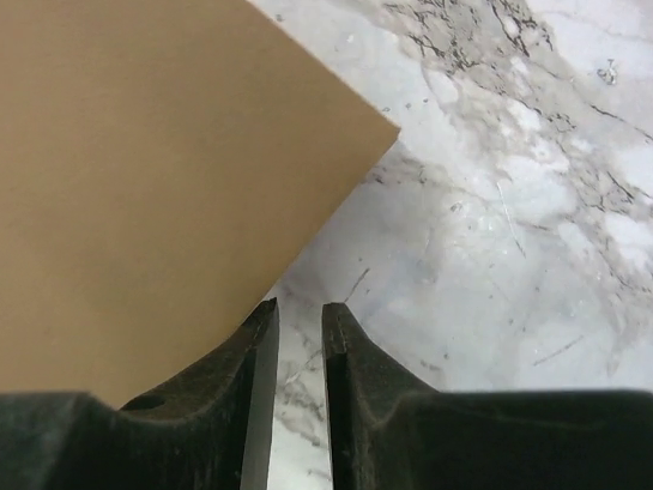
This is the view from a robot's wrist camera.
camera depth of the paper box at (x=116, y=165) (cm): 12.4
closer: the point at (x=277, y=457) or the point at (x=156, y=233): point at (x=156, y=233)
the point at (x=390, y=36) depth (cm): 16.1
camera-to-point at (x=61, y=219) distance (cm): 12.5
